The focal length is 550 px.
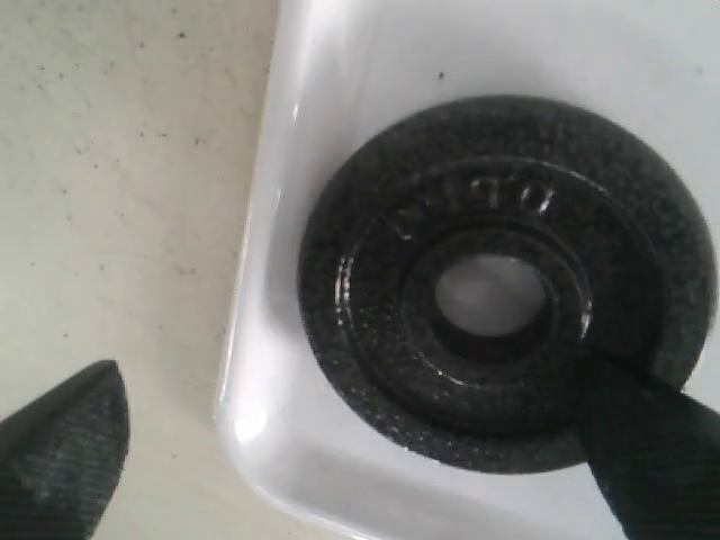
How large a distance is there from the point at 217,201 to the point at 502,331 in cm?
8.1

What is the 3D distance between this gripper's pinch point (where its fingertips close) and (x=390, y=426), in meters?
0.028

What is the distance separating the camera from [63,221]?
0.513 ft

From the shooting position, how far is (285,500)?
170 millimetres

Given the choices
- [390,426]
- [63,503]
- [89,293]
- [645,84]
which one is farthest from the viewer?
[89,293]

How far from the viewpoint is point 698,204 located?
0.119 metres

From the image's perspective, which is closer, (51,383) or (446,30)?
(446,30)

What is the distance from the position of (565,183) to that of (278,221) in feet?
0.224

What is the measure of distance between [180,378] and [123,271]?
0.037m

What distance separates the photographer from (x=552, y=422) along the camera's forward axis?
5.37 inches

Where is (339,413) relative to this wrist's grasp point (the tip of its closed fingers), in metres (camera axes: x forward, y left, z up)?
(0.042, 0.007, -0.015)

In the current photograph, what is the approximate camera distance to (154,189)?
14.8 centimetres

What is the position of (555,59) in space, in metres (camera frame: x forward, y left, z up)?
(0.117, -0.041, 0.039)

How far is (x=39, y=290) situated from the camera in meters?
0.167

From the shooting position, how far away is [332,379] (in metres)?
0.143

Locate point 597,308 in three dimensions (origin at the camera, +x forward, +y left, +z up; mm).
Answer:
(123, -53, -14)

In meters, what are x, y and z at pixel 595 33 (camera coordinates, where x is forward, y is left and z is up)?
(0.114, -0.048, 0.043)

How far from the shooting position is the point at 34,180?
15.3 cm

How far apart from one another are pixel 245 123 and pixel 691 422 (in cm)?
11.0

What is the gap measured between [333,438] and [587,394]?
0.076 meters

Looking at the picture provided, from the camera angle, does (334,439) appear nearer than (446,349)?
No

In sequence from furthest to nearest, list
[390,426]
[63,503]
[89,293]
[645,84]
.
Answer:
[89,293] → [390,426] → [645,84] → [63,503]

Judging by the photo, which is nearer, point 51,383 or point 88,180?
point 88,180

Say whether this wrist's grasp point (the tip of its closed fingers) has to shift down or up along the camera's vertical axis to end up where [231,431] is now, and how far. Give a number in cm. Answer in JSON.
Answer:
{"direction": "down", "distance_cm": 2.2}

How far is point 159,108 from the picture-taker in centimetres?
13.9

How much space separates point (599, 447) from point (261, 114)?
0.106 metres

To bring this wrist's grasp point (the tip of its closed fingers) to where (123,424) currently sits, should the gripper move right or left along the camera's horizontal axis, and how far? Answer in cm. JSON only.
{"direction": "left", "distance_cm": 5.0}
